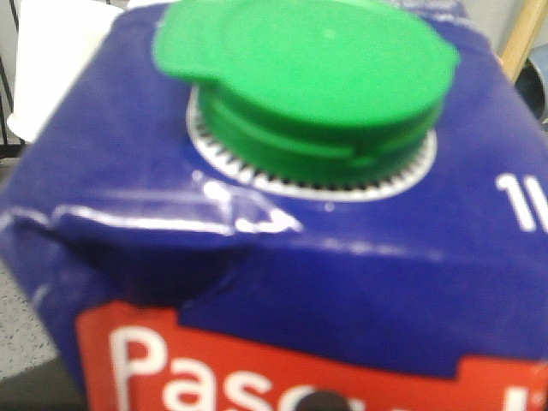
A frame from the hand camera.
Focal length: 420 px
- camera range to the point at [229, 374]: 7.5 cm
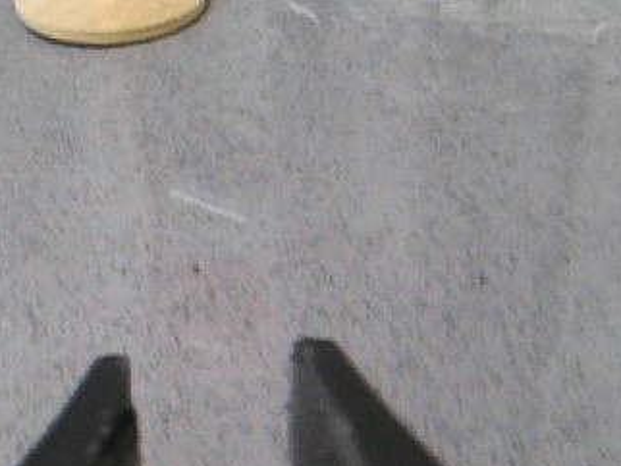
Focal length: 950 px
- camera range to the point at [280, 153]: 46.2 cm
